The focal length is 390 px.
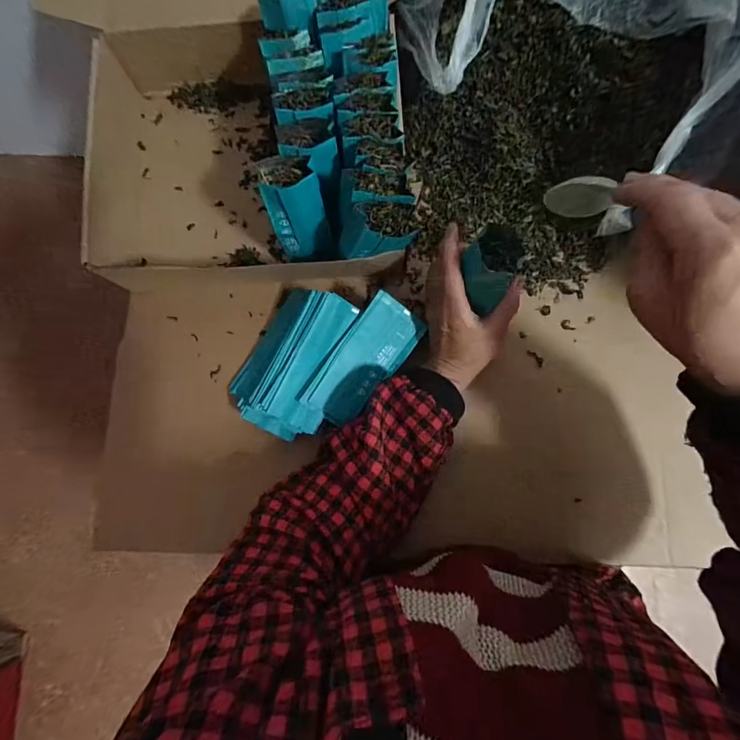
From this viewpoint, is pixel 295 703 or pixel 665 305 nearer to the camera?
pixel 295 703

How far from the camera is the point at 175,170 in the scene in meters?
0.468

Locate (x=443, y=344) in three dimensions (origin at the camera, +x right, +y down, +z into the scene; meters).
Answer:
(0.071, -0.026, 0.382)

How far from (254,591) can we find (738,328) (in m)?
0.347

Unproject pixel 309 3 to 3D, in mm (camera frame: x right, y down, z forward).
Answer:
(-58, -351, 364)

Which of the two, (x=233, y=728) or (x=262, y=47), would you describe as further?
(x=262, y=47)

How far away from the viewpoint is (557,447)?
17.21 inches

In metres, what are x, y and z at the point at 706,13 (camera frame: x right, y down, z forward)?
(0.304, -0.324, 0.352)

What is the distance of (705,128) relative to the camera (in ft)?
1.197

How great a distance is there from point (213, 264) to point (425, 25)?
338 mm

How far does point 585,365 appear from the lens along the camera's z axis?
1.410 feet

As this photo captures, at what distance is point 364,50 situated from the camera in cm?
35.5

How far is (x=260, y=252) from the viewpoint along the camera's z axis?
45.8cm

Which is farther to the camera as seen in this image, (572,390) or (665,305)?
(572,390)

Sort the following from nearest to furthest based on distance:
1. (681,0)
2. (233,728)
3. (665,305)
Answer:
(233,728) < (665,305) < (681,0)

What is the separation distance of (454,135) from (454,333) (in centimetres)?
25.0

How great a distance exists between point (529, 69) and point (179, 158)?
42.0cm

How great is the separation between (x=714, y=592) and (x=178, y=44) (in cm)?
78.3

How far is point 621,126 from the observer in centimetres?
40.2

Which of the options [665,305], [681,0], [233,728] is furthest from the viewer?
[681,0]

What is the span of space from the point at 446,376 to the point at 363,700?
0.258 meters

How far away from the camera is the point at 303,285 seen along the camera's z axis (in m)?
0.453

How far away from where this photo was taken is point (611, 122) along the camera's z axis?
40.6cm
